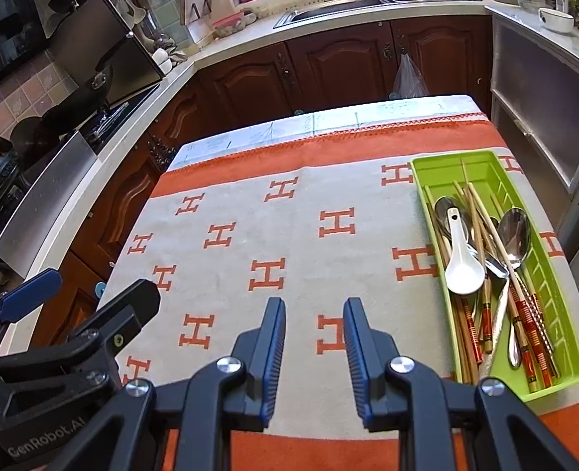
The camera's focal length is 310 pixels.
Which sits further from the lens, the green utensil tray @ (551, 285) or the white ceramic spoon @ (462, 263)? Looking at the white ceramic spoon @ (462, 263) and the green utensil tray @ (551, 285), the one further back is the white ceramic spoon.
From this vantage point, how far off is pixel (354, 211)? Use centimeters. The camera sees pixel (354, 211) at a depth of 38.9cm.
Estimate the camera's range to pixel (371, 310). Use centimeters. Looking through the camera, pixel (371, 310) is about 29.8cm away.
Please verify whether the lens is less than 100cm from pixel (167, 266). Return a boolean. true
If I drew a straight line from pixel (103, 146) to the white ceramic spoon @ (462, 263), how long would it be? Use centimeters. As the crow flies, pixel (103, 146) to the white ceramic spoon @ (462, 263) is 81.2cm.
